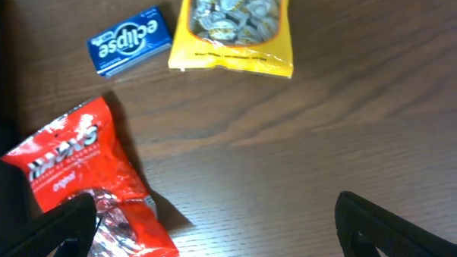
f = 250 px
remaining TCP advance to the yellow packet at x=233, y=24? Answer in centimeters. 15.7 centimeters
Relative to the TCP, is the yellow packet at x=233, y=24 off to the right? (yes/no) Yes
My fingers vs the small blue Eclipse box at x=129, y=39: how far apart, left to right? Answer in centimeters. Left: 7.7 centimeters
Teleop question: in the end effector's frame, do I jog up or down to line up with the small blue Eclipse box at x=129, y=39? Up
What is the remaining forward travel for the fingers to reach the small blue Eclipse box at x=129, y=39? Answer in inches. 6.5 inches
